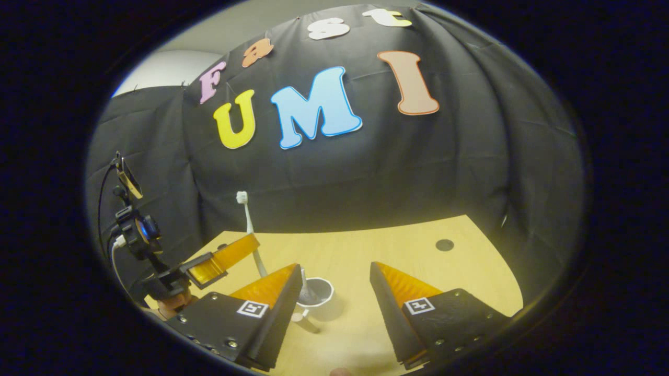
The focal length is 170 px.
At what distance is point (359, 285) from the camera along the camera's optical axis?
1.046 feet

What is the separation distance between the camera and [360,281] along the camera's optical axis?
332mm

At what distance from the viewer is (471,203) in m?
0.491

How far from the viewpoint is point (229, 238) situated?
0.641 m

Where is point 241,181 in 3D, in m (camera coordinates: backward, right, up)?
(-0.733, -0.460, 0.063)

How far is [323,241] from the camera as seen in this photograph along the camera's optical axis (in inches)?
20.86

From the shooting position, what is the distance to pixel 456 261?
0.289 m

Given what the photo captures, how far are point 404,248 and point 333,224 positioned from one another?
332 millimetres

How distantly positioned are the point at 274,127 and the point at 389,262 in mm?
679

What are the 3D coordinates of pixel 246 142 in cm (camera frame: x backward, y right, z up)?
(-66.7, -41.1, 26.2)

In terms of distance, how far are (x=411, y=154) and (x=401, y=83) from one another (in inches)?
11.56

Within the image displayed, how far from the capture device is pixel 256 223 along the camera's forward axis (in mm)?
785

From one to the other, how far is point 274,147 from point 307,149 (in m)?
0.156

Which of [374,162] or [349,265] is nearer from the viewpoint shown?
[349,265]

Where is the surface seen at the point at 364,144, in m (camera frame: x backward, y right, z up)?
(-0.540, 0.099, 0.185)

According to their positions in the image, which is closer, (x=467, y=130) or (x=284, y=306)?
(x=284, y=306)

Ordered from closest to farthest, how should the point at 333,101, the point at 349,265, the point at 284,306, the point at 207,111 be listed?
the point at 284,306 < the point at 349,265 < the point at 333,101 < the point at 207,111

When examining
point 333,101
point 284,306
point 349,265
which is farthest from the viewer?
point 333,101

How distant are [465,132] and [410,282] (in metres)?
0.602

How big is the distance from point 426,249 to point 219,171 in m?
1.007

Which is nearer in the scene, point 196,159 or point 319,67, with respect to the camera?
point 319,67

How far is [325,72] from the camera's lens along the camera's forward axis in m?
0.478

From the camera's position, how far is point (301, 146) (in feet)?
1.980
